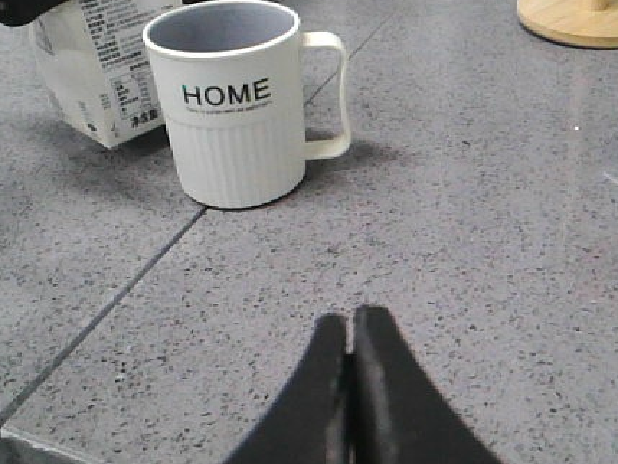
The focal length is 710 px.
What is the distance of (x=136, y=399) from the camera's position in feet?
0.993

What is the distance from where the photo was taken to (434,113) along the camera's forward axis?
1.563 feet

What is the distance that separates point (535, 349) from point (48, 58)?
32.5 centimetres

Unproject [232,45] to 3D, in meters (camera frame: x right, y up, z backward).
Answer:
(-0.045, 0.109, -0.409)

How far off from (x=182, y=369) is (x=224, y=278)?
5.8cm

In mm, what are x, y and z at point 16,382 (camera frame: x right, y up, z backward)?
(-123, -63, -317)

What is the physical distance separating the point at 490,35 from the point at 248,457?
560 millimetres

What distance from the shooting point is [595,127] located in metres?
0.446

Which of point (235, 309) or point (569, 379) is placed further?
point (235, 309)

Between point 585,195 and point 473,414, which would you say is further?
point 585,195

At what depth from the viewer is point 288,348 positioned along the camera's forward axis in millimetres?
317

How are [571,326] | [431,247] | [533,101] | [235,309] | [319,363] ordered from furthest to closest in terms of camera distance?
1. [533,101]
2. [431,247]
3. [235,309]
4. [571,326]
5. [319,363]

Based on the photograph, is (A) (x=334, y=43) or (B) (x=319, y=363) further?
(A) (x=334, y=43)

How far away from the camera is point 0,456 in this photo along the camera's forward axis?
301 millimetres

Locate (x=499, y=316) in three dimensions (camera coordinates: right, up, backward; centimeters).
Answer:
(8.6, -3.8, -32.1)

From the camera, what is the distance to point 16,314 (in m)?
0.351

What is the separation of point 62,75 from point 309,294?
0.700ft

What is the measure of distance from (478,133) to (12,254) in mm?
283

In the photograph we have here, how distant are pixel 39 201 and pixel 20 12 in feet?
0.370

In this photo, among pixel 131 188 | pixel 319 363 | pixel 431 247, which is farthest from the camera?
pixel 131 188

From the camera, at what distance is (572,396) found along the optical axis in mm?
284

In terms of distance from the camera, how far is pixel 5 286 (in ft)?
1.208

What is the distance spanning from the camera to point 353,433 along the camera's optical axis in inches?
3.64
